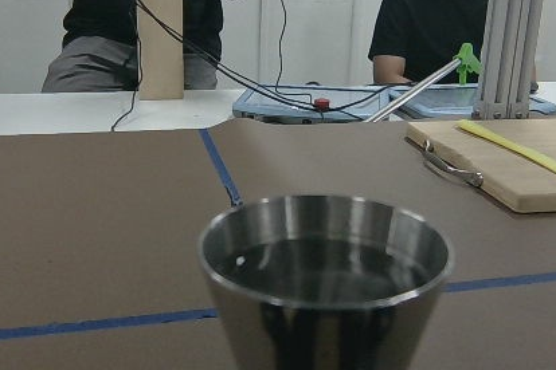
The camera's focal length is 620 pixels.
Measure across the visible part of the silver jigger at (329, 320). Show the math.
Physical span ≈ 3.7 cm
Edges: (222, 320), (426, 320)
Apparent span = 426 − 222 = 204 px
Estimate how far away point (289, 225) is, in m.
0.137
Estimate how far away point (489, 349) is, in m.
0.348
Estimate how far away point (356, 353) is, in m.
0.103
